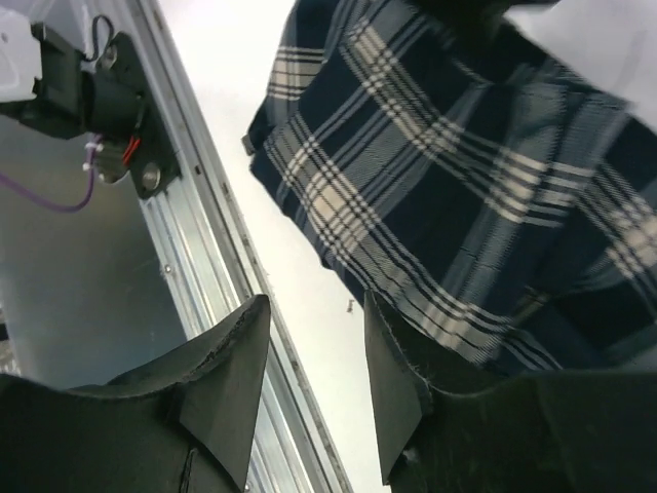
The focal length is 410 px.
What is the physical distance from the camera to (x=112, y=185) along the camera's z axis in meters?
0.509

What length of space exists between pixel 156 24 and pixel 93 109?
13.0 cm

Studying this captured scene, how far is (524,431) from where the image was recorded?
0.033m

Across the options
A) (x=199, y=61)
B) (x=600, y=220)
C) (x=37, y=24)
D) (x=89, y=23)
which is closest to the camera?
(x=600, y=220)

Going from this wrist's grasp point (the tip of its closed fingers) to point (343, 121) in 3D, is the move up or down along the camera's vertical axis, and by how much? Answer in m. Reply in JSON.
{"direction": "up", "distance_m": 0.099}

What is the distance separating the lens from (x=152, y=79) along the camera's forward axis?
0.449m

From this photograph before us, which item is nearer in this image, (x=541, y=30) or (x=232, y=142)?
(x=541, y=30)

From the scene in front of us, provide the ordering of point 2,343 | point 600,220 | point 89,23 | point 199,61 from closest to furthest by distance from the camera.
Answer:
point 600,220, point 199,61, point 89,23, point 2,343

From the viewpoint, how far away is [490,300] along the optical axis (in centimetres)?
18.8

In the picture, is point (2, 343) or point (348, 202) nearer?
point (348, 202)

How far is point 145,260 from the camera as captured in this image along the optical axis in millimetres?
479

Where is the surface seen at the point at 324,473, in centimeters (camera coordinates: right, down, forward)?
(-0.5, 19.8, 35.6)

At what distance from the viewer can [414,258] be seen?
0.725 ft

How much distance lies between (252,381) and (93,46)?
22.56 inches

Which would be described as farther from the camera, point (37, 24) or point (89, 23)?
point (89, 23)

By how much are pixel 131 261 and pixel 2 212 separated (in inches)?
14.54

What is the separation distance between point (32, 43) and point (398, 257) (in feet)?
1.138

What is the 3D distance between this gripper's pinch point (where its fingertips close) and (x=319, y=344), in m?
0.216

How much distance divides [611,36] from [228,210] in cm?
33.1

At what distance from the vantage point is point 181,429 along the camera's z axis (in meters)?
0.060

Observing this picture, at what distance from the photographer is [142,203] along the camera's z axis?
1.566ft

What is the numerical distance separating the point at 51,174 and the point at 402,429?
0.685 m

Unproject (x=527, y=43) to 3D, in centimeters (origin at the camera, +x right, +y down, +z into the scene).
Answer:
(10.5, -11.0, 21.4)

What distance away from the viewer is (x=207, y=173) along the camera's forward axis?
422 millimetres

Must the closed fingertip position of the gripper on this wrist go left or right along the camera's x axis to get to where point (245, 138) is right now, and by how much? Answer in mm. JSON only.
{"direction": "left", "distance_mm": 65}

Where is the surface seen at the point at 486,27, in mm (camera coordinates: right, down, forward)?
(72, -103, 186)

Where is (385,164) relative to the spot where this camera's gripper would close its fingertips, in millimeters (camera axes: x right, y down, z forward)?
(39, -71, 100)
